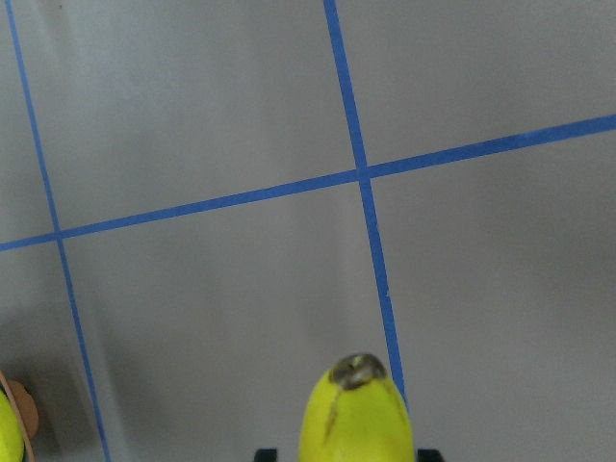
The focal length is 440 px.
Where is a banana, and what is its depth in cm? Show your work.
Location: (356, 418)
Opposite edges: (306, 407), (405, 407)
Apparent span = 405 - 306 = 99 px
Actual span ≈ 2.9 cm
Distance = focal length · actual span / apparent span = 440 · 2.9 / 99 = 12.9 cm
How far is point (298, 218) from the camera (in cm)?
40.3
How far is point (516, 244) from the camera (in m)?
0.33
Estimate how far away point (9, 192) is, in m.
0.58
